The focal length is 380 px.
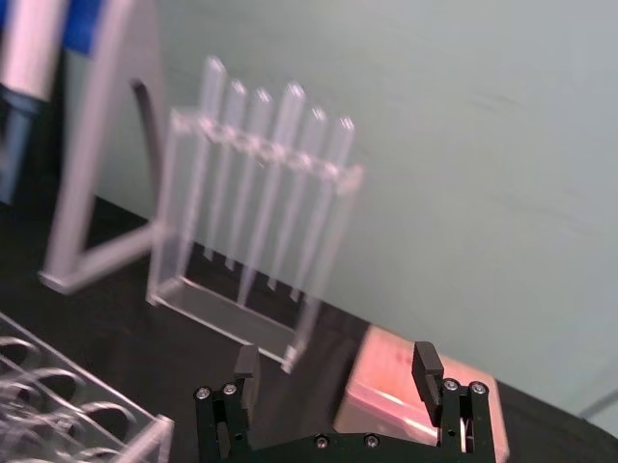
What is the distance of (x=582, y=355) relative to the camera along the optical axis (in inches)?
25.77

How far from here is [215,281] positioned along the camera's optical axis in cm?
43.6

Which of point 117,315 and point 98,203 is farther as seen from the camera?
point 98,203

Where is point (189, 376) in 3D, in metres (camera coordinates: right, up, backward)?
(-0.098, -0.120, -0.314)

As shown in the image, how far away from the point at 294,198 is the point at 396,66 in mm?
404

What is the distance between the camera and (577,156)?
0.56m

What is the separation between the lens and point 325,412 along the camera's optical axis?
1.045 ft

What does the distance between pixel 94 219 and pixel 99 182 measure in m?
0.53

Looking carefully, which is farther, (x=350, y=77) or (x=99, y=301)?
(x=350, y=77)

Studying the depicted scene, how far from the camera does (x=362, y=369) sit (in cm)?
29.5

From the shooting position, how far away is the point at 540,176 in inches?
22.96

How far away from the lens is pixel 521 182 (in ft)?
1.95

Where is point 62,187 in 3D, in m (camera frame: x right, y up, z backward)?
(-0.357, 0.065, -0.546)

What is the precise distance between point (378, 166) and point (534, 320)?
0.39 metres

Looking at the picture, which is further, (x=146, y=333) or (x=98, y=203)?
(x=98, y=203)

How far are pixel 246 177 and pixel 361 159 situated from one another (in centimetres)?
39.1

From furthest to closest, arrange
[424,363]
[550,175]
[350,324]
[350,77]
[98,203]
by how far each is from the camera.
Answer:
[350,77]
[550,175]
[98,203]
[350,324]
[424,363]

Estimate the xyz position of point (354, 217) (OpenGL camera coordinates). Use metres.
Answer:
(0.087, 0.028, -0.714)

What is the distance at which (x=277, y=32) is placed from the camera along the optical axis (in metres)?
0.66

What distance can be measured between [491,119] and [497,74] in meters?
0.06

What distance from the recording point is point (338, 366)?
0.37 metres

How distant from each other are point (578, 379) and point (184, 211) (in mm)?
732

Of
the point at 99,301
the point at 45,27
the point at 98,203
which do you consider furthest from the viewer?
the point at 98,203
